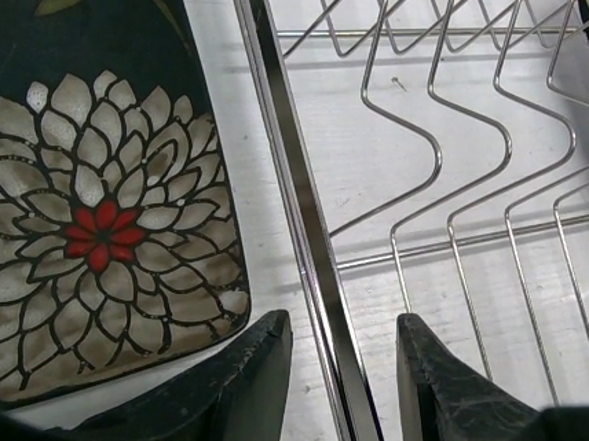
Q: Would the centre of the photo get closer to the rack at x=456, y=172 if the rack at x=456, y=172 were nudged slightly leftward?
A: yes
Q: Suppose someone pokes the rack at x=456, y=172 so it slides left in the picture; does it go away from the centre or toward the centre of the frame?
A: toward the centre
